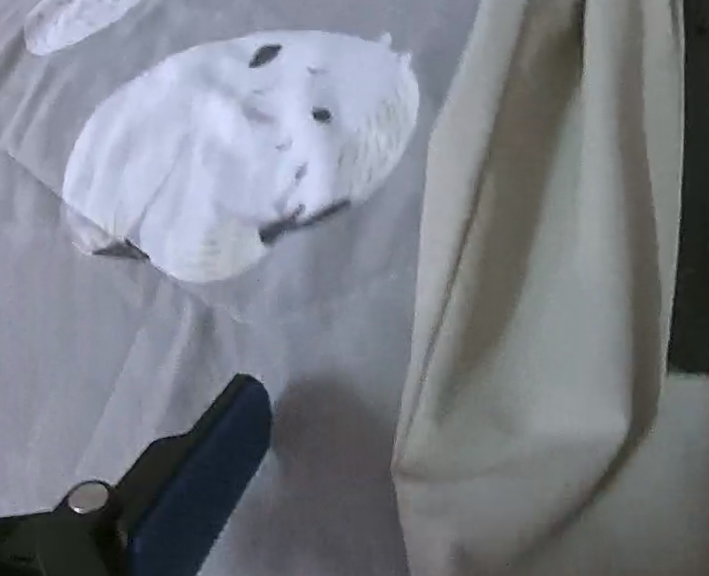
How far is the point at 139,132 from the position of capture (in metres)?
0.18

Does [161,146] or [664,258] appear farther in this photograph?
[161,146]

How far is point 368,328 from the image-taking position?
13.6 centimetres

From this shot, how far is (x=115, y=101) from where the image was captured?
187mm

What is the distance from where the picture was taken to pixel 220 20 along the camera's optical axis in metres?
0.20

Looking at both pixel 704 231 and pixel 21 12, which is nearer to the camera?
pixel 704 231

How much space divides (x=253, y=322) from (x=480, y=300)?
0.06 meters

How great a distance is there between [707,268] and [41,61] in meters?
0.25

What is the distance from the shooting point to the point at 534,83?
0.467 ft

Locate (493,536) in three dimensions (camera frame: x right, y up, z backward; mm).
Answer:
(24, -49, -104)

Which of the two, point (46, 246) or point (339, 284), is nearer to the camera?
point (339, 284)

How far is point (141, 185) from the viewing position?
0.17 metres

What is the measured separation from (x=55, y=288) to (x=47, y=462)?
0.166 ft

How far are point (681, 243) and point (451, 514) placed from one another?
8.3 cm

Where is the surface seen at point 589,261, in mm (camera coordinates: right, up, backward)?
(52, 5, -122)

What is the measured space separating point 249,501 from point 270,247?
0.06 m

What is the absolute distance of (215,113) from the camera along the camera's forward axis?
6.89 inches

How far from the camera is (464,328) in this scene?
119 millimetres

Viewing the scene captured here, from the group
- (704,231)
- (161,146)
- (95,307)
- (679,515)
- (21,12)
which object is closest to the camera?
(679,515)

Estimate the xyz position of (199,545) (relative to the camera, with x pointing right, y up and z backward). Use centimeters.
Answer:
(-2.7, -4.2, -8.7)

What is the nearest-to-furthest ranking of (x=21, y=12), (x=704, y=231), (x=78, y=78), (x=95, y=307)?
(x=704, y=231) < (x=95, y=307) < (x=78, y=78) < (x=21, y=12)

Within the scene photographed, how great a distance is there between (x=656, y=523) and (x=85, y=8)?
0.28m

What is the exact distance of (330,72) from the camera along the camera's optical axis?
174 millimetres
